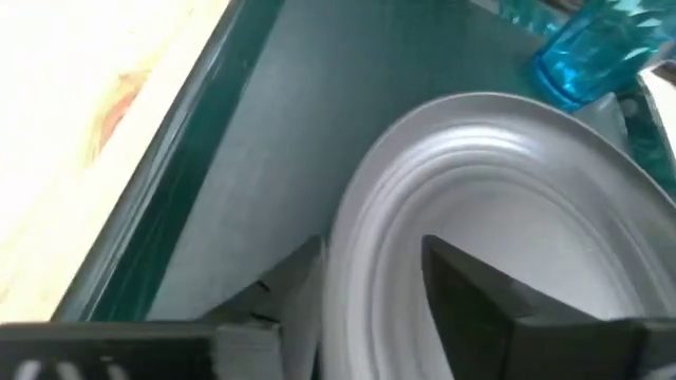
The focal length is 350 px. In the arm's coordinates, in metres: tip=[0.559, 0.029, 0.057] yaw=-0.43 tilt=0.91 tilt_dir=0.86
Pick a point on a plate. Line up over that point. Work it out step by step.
Plate: pixel (489, 174)
Where the gripper would land: (351, 270)
Offset right in the picture ≈ 0.082 m
Offset up in the picture ≈ 0.062 m
Picture right, in the arm's axes = (cos(yaw), sin(yaw)) = (cos(-0.43), sin(-0.43)) = (0.909, -0.417)
Picture up, in the arm's axes = (-sin(yaw), cos(yaw)) = (0.417, 0.909)
Move = offset right × picture right + offset up × picture up = 0.082 × (0.909, -0.417) + 0.062 × (0.417, 0.909) = (0.100, 0.022) m
Goal = tip + move = (0.559, 0.029) + (0.100, 0.022) = (0.659, 0.051) m
Length of the move = √(0.100² + 0.022²) = 0.102 m
Lined up already (within 0.02 m)? 0.102 ≥ 0.02, so no
